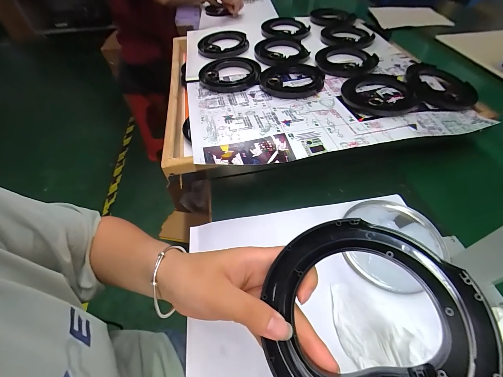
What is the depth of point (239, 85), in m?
0.499
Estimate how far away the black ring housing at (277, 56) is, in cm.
57.5
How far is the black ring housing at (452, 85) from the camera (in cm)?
45.9
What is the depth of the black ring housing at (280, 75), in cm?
49.0
